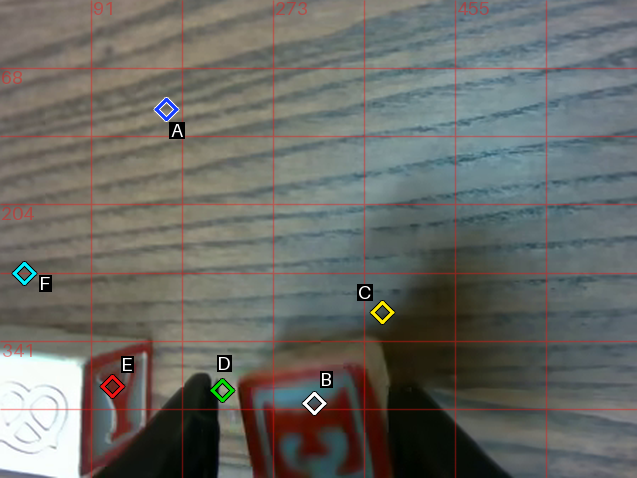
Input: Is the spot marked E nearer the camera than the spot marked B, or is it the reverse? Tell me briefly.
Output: Should be the spot marked B.
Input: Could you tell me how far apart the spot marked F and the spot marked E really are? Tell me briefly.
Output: approx 6.0 centimetres
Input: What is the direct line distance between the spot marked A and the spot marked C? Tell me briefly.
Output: It comes to 9.0 centimetres.
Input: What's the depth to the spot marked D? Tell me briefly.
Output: 13.5 centimetres from the camera.
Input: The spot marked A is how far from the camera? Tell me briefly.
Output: Approximately 14.3 centimetres.
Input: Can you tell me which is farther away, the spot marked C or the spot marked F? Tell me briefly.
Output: The spot marked F is farther.
